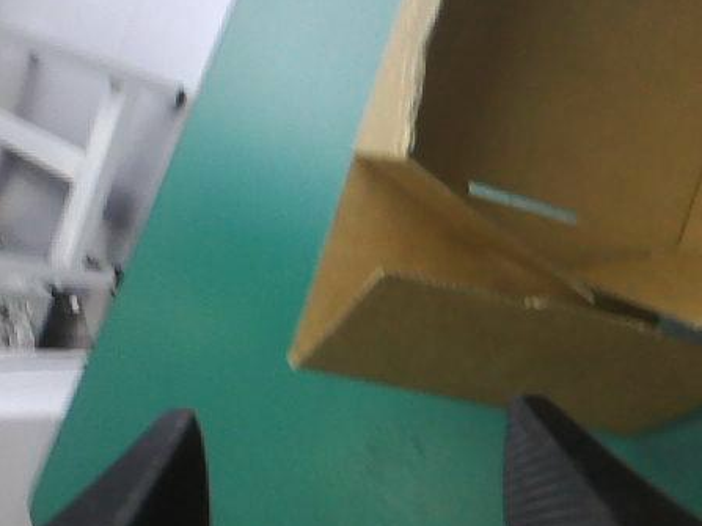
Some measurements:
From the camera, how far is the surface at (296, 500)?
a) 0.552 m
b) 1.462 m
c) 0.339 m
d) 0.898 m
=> a
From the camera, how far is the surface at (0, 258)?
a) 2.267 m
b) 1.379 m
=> a
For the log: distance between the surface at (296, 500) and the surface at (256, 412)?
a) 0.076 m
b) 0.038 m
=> a
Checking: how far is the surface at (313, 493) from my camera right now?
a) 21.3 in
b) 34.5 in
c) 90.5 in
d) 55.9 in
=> a
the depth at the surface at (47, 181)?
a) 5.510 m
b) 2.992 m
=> b
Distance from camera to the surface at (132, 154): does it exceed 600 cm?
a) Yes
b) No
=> b
